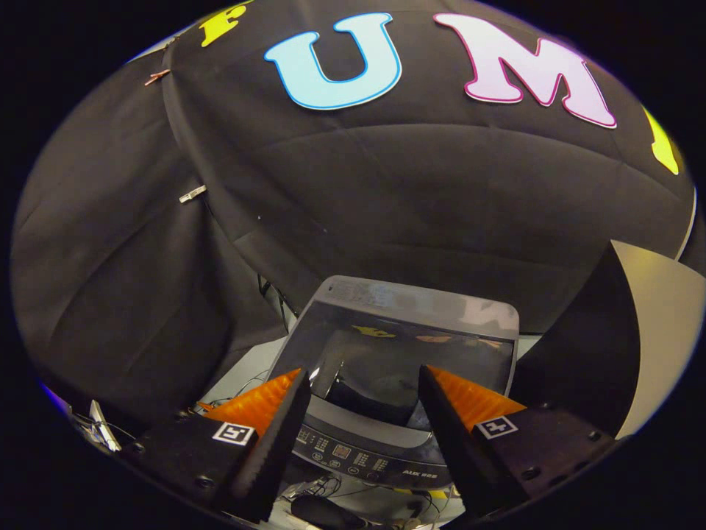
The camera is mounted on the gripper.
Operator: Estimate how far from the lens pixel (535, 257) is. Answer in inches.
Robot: About 20.3 inches
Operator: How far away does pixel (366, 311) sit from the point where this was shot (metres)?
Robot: About 0.377 metres
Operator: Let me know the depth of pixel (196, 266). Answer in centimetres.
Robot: About 84.6 centimetres
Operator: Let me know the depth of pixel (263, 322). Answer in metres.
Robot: About 1.245 metres
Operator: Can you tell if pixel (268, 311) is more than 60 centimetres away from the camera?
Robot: Yes
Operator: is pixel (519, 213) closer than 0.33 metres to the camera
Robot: No
